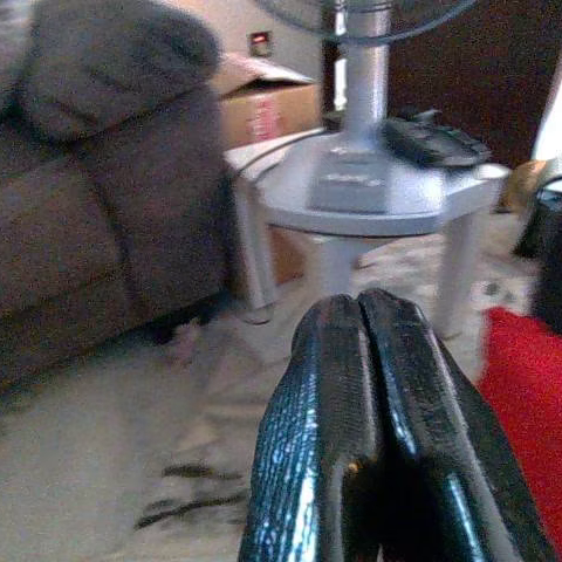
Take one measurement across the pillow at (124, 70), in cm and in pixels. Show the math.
Actual span ~ 23.0 cm
Opposite edges: (27, 70), (213, 70)
Apparent span = 213 - 27 = 186 px
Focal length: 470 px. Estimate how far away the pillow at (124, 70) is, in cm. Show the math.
Depth = focal length * actual span / apparent span = 470 * 23.0 / 186 = 58.1 cm
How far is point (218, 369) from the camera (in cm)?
84.0
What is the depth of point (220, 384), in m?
0.817
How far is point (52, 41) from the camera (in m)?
0.588
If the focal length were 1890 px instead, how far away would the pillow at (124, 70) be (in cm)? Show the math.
Depth = focal length * actual span / apparent span = 1890 * 23.0 / 186 = 233.7 cm
